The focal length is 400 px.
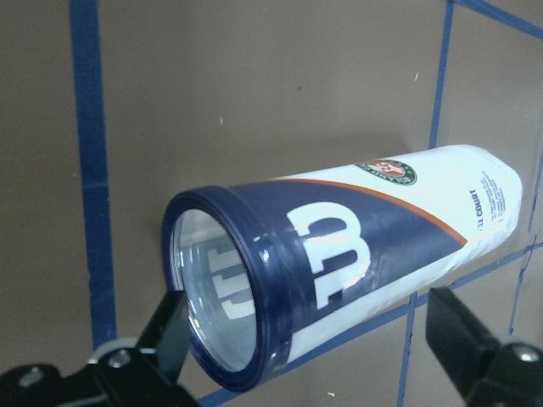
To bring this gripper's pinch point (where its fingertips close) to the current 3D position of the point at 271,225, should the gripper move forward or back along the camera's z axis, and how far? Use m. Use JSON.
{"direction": "back", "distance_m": 0.028}

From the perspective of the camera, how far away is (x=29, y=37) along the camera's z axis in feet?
0.437

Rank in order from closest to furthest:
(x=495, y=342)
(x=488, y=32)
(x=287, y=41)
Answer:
1. (x=495, y=342)
2. (x=287, y=41)
3. (x=488, y=32)

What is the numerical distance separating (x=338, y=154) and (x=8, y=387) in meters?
0.192

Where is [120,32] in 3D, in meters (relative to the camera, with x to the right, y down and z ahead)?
(-0.060, -0.065, 0.151)

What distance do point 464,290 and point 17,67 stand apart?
395mm

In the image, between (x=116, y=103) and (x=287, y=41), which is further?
(x=287, y=41)

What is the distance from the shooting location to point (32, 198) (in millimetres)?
143

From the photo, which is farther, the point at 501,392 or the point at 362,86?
the point at 362,86

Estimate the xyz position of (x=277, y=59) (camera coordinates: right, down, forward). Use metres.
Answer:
(0.000, -0.071, 0.198)

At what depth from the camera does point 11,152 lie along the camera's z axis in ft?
0.447

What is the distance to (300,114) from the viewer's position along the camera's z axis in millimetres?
214

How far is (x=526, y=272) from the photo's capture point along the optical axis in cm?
49.5

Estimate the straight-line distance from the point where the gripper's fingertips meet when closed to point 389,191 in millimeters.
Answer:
58

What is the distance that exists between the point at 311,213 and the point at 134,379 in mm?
77

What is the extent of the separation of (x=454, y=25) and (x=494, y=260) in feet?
0.831

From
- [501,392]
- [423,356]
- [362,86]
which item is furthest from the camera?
[423,356]

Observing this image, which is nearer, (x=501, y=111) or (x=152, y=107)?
(x=152, y=107)

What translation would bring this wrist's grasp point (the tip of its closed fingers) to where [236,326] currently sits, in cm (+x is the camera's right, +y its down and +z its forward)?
(-2.9, 1.3, 0.4)

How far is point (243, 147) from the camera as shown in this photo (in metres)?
0.195

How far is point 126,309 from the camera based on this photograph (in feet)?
0.569

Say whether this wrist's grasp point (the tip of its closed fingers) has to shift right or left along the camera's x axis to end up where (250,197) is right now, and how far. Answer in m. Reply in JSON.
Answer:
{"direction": "left", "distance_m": 0.021}

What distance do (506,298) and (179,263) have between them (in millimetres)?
444

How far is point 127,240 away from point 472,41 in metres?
0.293

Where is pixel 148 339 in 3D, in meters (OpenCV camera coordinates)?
(-0.036, 0.039, 0.112)

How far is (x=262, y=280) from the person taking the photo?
0.397ft

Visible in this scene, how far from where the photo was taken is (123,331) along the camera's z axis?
0.174 meters
